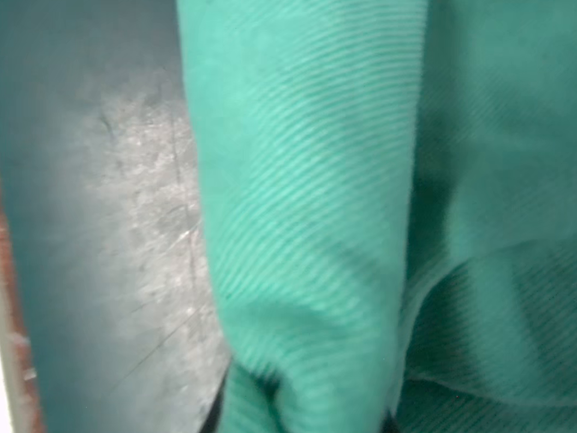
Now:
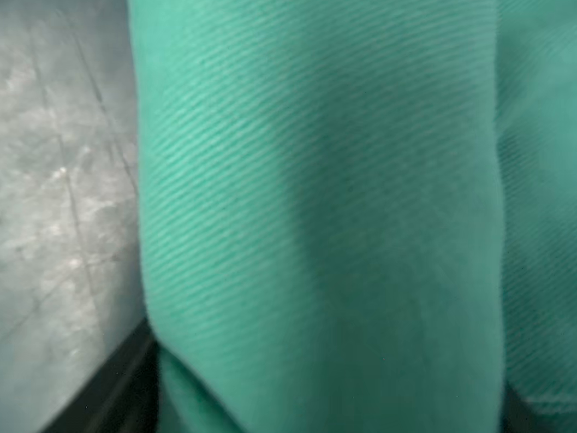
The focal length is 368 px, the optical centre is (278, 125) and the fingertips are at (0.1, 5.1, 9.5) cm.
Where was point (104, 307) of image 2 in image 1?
[209, 353]
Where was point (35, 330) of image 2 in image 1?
[158, 363]
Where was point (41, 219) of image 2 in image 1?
[169, 271]
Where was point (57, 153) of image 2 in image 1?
[184, 219]
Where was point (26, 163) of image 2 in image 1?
[162, 225]
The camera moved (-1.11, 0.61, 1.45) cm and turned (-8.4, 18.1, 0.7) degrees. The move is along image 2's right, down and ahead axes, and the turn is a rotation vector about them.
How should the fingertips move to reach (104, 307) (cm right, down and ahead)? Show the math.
In image 1: (209, 353)
Lens distortion: small
Corrected for the turn = (209, 353) rotated by (8.4, -18.1, -0.7) degrees = (90, 306)
Parallax in x = 90 - 104 = -14 px
Pixels from centre = 90 - 278 = -188 px
Depth = (focal length × move right - pixels from centre × move ahead) / parallax = (368 × (-1.11) - (-188) × 1.45) / (-14) = (-408.48 - (-272.6)) / (-14) = -135.88 / (-14) = 9.7 cm
Right of the camera ≈ -4.6 cm
Down from the camera ≈ 4.5 cm
Offset = (right, down, depth) - fingertips = (-4.6, 4.5, 9.7) - (0.1, 5.1, 9.5) = (-4.7, -0.6, 0.2) cm
Between the fingers? maybe
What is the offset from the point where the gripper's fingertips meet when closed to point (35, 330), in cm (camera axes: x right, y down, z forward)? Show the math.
In image 1: (158, 363)
Lens distortion: small
Corrected for the turn = (158, 363) rotated by (8.4, -18.1, -0.7) degrees = (31, 326)
Parallax in x = 31 - 35 = -4 px, too small to triangulate
Depth by eye ≈ 9.6 cm
Right of the camera ≈ -6.4 cm
Down from the camera ≈ 5.0 cm
Offset = (right, down, depth) - fingertips = (-6.4, 5.0, 9.6) - (0.1, 5.1, 9.5) = (-6.5, -0.1, 0.1) cm
Between the fingers? no
